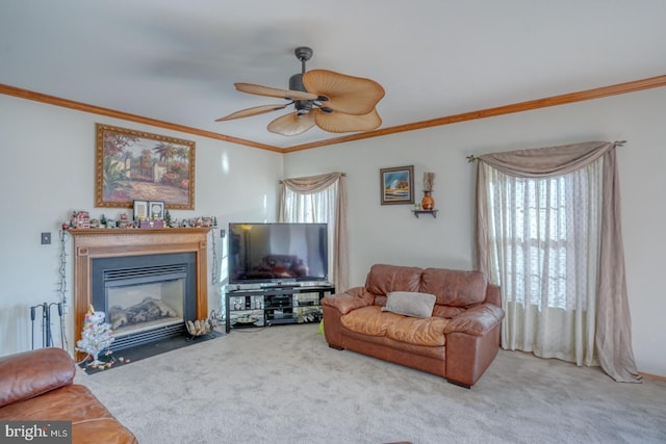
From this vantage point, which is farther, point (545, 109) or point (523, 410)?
point (545, 109)

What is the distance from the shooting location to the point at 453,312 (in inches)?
138

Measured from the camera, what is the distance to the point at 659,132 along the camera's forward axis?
2984 mm

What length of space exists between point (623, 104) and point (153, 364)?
5190mm

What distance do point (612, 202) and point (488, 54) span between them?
1.86 meters

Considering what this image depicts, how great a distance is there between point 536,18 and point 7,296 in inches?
191

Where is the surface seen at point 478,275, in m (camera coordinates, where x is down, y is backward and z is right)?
(0.57, -3.57, 1.55)

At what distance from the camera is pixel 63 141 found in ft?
11.4

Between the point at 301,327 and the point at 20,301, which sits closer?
the point at 20,301

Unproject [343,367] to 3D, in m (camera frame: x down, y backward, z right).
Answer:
(1.42, -3.26, 0.11)

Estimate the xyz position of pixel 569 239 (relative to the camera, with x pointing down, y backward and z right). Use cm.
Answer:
(18, -336, 238)

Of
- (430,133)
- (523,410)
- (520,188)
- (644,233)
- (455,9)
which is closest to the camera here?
(455,9)

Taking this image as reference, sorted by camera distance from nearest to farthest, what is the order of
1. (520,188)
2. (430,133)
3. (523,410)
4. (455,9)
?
(455,9), (523,410), (520,188), (430,133)

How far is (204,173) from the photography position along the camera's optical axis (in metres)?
4.71

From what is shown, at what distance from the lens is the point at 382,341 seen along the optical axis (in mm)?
3277

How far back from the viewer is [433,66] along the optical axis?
2.76 meters

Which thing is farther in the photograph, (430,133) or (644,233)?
(430,133)

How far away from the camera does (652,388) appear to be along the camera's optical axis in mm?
2826

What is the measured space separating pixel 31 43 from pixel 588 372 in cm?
529

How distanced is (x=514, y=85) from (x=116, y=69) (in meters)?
3.53

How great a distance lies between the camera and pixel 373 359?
3.46m

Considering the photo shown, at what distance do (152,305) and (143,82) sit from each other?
109 inches

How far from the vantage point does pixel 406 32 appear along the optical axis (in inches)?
89.1
